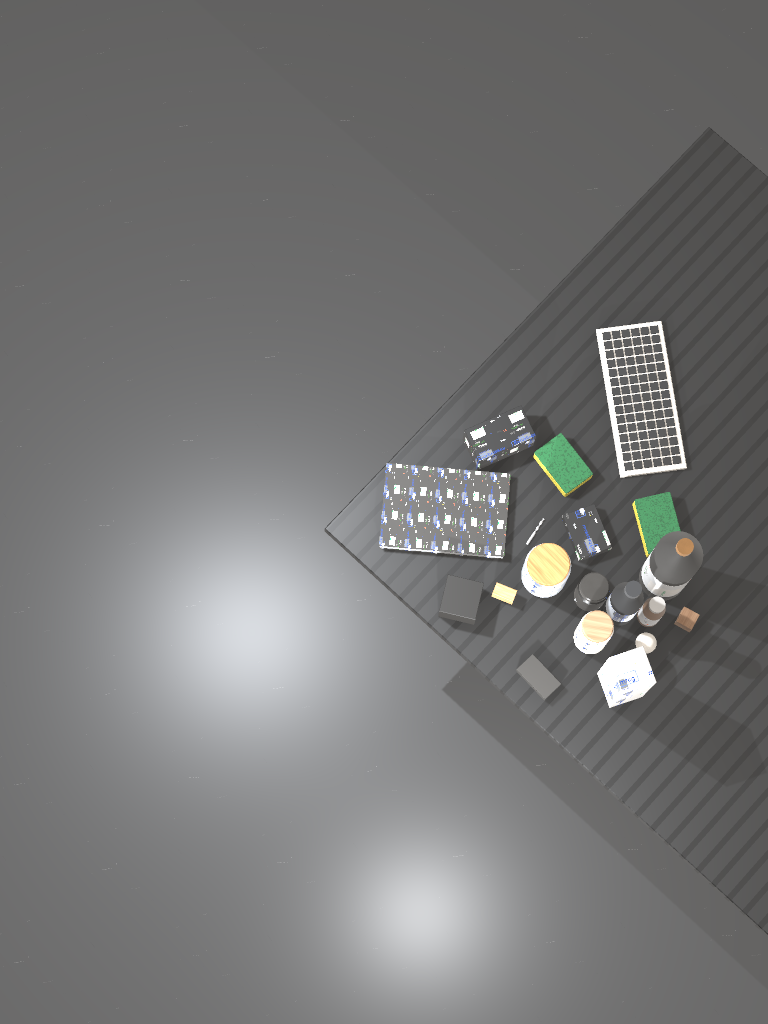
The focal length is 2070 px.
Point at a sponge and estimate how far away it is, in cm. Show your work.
Pixel: (563, 464)
Edges: (546, 443), (579, 486)
Span in the image = √((579 - 546)² + (486 - 443)²) = 54 px
Actual span ≈ 10.7 cm
Distance from the camera = focal length · actual span / span in the image = 2070 · 10.7 / 54 = 410.2 cm
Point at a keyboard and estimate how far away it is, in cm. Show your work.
Pixel: (641, 399)
Edges: (629, 325), (653, 472)
Span in the image = √((653 - 629)² + (472 - 325)²) = 149 px
Actual span ≈ 29.9 cm
Distance from the camera = focal length · actual span / span in the image = 2070 · 29.9 / 149 = 415.4 cm
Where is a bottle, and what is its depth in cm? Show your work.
Pixel: (624, 602)
Edges: (612, 593), (637, 611)
Span in the image = √((637 - 612)² + (611 - 593)²) = 31 px
Actual span ≈ 5.7 cm
Distance from the camera = focal length · actual span / span in the image = 2070 · 5.7 / 31 = 380.6 cm
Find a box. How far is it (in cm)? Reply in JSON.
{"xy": [626, 676], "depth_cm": 373.4}
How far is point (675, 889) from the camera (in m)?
4.749
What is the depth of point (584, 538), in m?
3.973
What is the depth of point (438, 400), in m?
4.995
